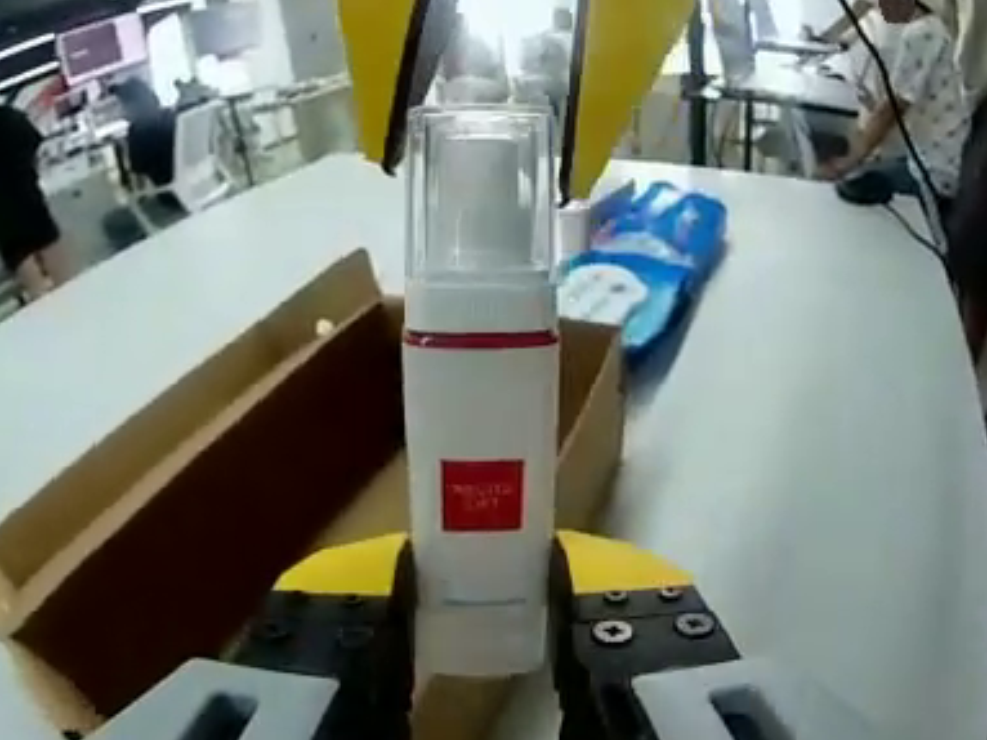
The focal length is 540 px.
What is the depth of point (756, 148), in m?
2.165
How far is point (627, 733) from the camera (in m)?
0.049
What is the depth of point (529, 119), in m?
0.095
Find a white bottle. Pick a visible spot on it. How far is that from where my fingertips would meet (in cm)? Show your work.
Where the fingertips would meet: at (475, 508), depth: about 12.4 cm
White bottle: at (480, 295), depth: about 9.7 cm
Ahead = object depth - fingertip depth = 9.7 - 12.4 = -2.7 cm
Right of the fingertips: about 0.2 cm
Down from the fingertips: about -5.1 cm
Total distance = sqrt(ahead^2 + right^2 + down^2) = sqrt((-2.7)^2 + 0.2^2 + (-5.1)^2) = 5.8 cm
